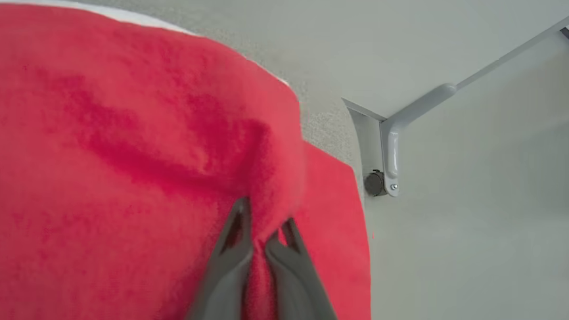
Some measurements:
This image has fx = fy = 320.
> Can you measure the metal bracket @ (391, 141) to point (372, 112)?
Options: 5.5 cm | 2.4 cm | 3.6 cm | 8.3 cm
8.3 cm
> Has point (559, 200) got more than 60 cm of space between it and the camera?
Options: Yes | No
Yes
> What distance is there between point (559, 200) and point (462, 120)?
Options: 89.5 cm | 59.0 cm
59.0 cm
> The metal bracket @ (391, 141) is how far from the camera?
Options: 297.6 cm | 155.2 cm | 81.0 cm
81.0 cm
> Say whether point (372, 112) sits closer to the lens than point (560, 313) does.
Options: No | Yes
Yes
